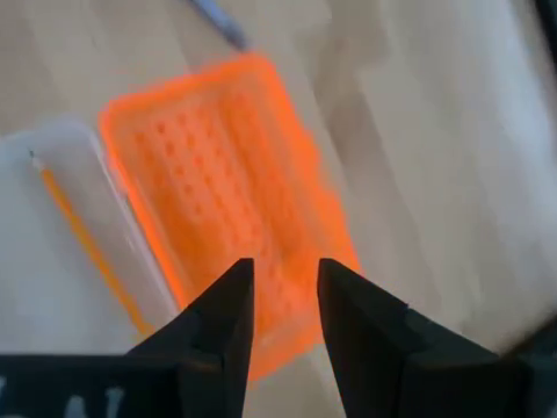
How far does the camera sit from the orange pencil at (85, 232)? In metres, please.
Answer: 0.260 m
How far does the camera sit from the point at (507, 298)? In metres, please.
Answer: 0.394 m
How far does the camera sit from the orange lid at (223, 174)? In metres, please.
Answer: 0.294 m
How far does the camera sit from the point at (397, 310)? In metres, please.
Answer: 0.071 m
How far does the camera sit from the point at (492, 307)? In metres, please.
Answer: 0.388 m
